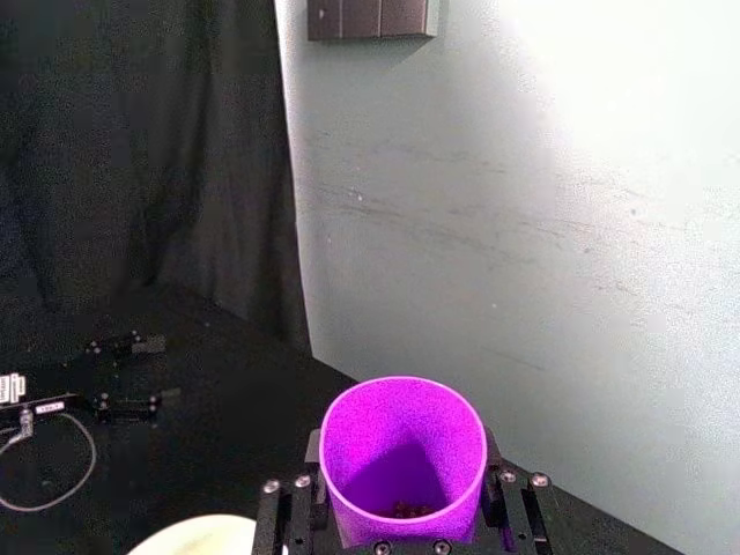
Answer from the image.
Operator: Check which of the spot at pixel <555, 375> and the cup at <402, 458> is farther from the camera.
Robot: The spot at pixel <555, 375>.
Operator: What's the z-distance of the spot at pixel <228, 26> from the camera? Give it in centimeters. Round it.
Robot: 84 centimeters.
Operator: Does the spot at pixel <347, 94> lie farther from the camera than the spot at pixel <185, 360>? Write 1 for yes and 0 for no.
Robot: 1
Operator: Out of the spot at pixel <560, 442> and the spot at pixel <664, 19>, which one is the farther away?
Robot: The spot at pixel <560, 442>.
